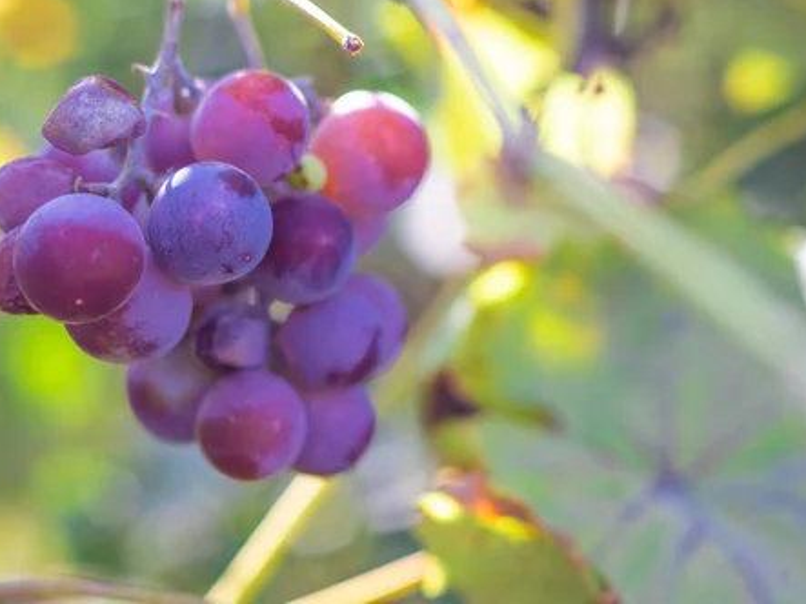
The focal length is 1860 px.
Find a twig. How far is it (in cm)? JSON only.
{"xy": [237, 0], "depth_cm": 29.4}
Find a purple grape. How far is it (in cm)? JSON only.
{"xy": [79, 257], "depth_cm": 23.8}
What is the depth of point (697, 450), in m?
0.359
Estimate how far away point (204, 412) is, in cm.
28.2
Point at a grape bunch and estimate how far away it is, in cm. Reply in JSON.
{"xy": [221, 259], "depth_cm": 25.1}
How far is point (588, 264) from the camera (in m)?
0.375
